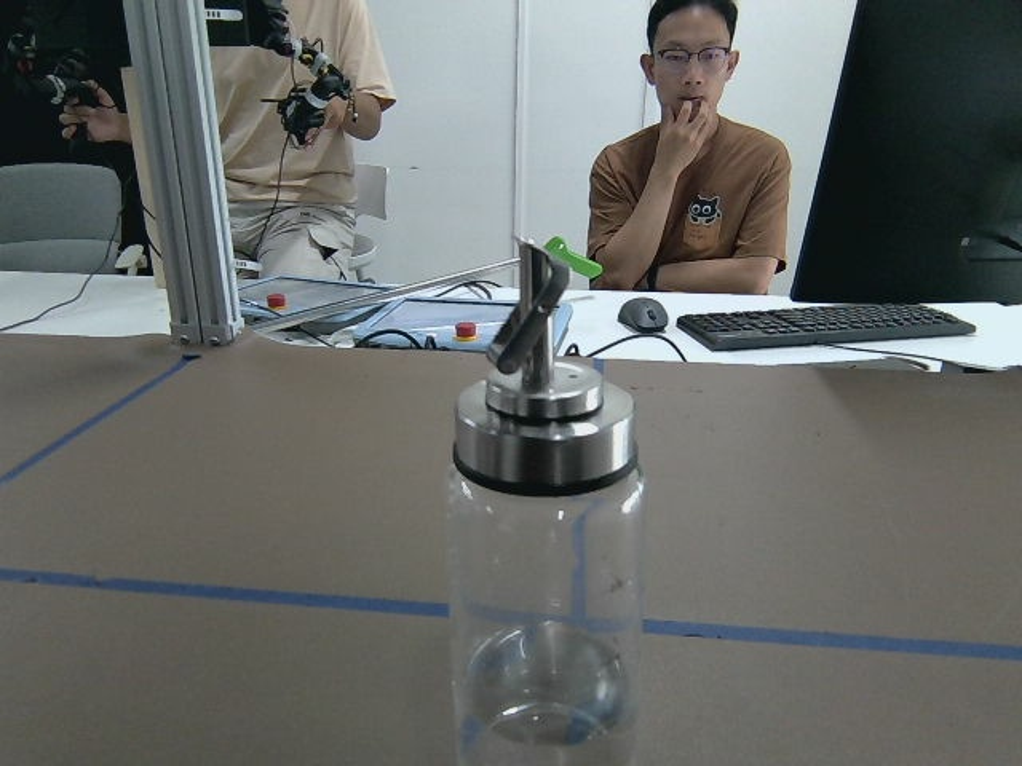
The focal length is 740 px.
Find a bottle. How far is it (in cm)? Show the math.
Pixel: (545, 482)
Edge pixels: (449, 504), (641, 504)
Apparent size = 641 - 449 = 192 px
Real size ≈ 5.3 cm
Distance = focal length · real size / apparent size = 740 · 5.3 / 192 = 20.4 cm
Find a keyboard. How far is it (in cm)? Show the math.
Pixel: (856, 323)
Edge pixels: (687, 333), (954, 317)
Apparent size = √((954 - 687)² + (333 - 317)²) = 267 px
Real size ≈ 44.3 cm
Distance = focal length · real size / apparent size = 740 · 44.3 / 267 = 122.8 cm
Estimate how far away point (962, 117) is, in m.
0.733
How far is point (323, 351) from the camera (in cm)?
74.8
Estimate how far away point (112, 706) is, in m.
0.315
